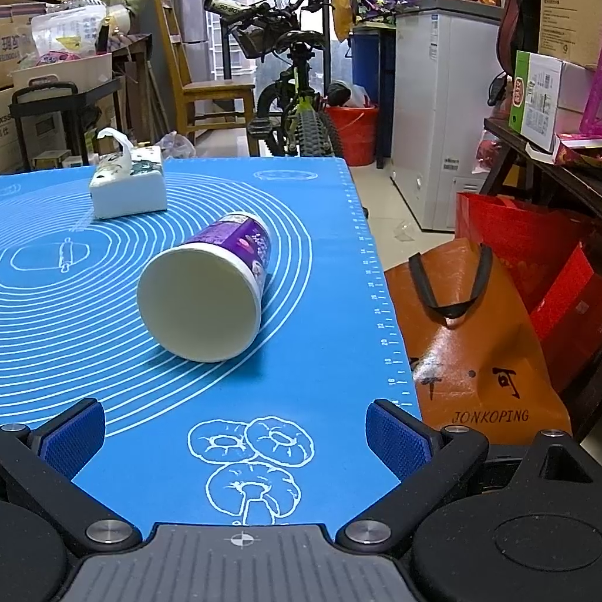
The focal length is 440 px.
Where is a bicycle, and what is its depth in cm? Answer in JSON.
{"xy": [251, 24], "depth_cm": 124.8}
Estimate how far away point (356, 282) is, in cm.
36.4
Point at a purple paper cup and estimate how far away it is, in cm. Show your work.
Pixel: (202, 289)
Edge pixels: (141, 275), (262, 292)
Size in the image = √((262 − 141)² + (292 − 275)²) = 122 px
Physical size ≈ 7.6 cm
Distance = focal length × physical size ÷ size in the image = 440 × 7.6 ÷ 122 = 27.4 cm
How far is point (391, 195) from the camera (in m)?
1.721
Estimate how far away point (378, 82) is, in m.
1.856
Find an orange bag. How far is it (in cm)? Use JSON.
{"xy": [476, 358], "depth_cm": 56.8}
